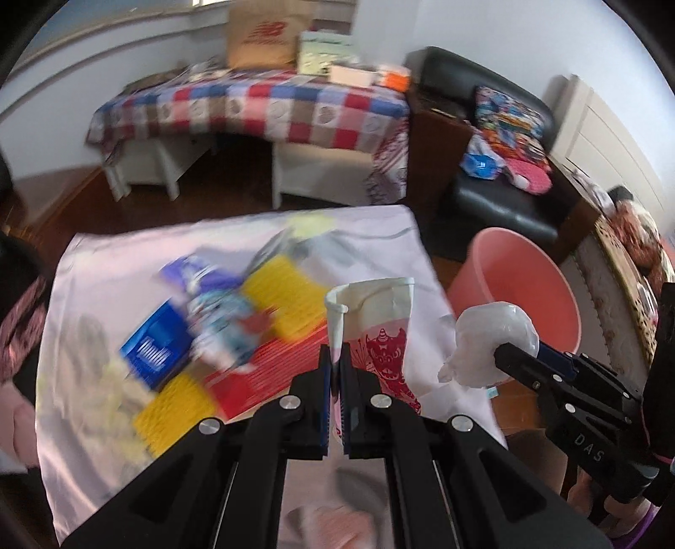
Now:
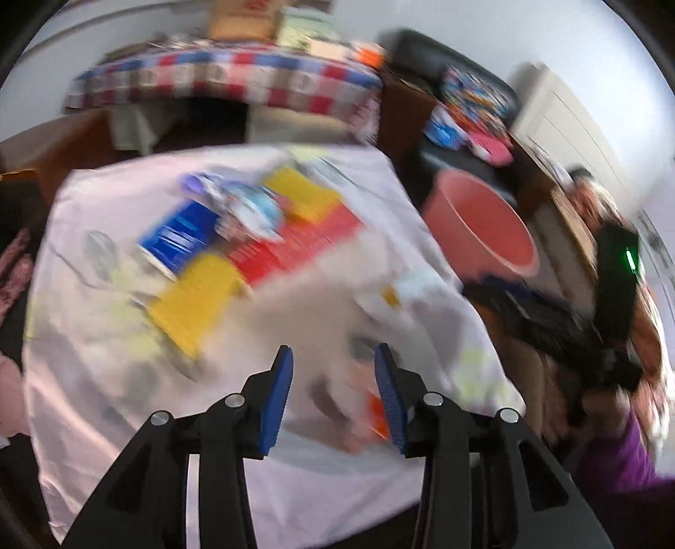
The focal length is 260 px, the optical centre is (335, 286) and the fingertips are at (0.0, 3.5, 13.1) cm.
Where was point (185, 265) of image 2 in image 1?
[165, 380]
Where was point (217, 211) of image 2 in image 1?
[189, 328]
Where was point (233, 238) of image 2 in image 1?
[206, 361]
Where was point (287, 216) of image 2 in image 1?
[265, 336]
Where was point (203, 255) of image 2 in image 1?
[180, 374]
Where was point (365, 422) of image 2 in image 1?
out of view
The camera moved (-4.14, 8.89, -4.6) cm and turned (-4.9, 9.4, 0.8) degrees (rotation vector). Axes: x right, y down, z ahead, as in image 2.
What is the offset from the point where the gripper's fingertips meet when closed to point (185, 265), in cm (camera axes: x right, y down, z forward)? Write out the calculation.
In image 1: (165, 380)
Lens distortion: too large to triangulate
Depth by eye ≈ 20.2 cm
Right of the camera ≈ -13.2 cm
Down from the camera ≈ -1.9 cm
Offset = (right, down, depth) − fingertips = (-13.2, -1.9, 20.2) − (0.0, 3.5, 13.1) = (-13.2, -5.4, 7.1) cm
Between the fingers? no
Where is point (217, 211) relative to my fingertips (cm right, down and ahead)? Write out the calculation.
In image 1: (189, 328)
Lens distortion: too large to triangulate
Depth by eye ≈ 23.0 cm
Right of the camera ≈ -11.6 cm
Down from the camera ≈ -7.4 cm
Offset = (right, down, depth) − fingertips = (-11.6, -7.4, 23.0) − (0.0, 3.5, 13.1) = (-11.6, -10.9, 9.9) cm
Between the fingers? no
